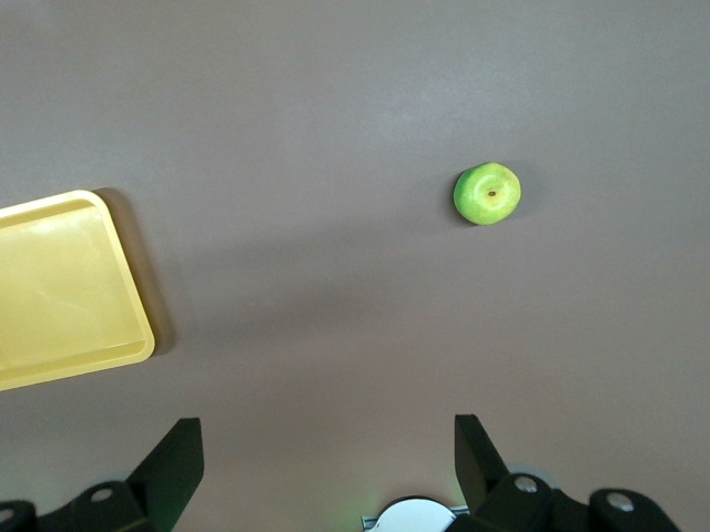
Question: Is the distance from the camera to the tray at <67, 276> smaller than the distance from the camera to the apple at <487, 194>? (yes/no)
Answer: No

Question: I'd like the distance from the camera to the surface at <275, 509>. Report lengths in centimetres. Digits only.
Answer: 73.3

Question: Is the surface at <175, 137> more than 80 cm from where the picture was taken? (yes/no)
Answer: No

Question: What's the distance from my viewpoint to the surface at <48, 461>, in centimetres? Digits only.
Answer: 73.1

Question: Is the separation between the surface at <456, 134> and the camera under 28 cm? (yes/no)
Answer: No

